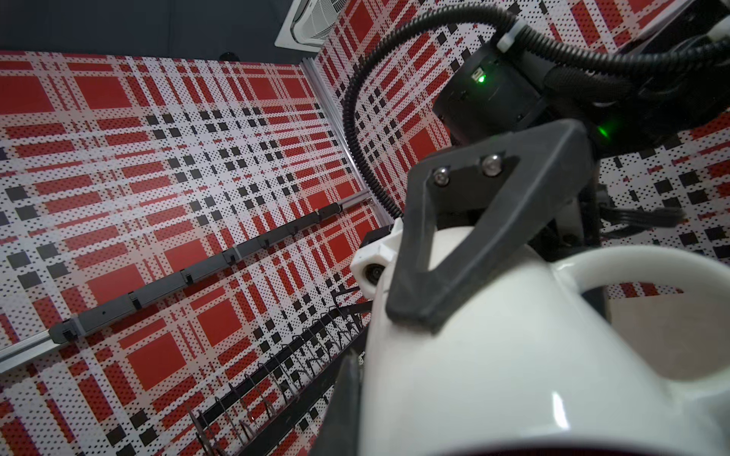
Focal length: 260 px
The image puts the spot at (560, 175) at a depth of 76 mm.
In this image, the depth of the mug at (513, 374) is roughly 49 mm.
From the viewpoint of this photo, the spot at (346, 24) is 766 mm away.
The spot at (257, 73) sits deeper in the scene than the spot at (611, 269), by 710 mm.
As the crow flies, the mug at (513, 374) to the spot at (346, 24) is 933 mm.
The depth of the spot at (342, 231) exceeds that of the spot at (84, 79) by 312 mm.
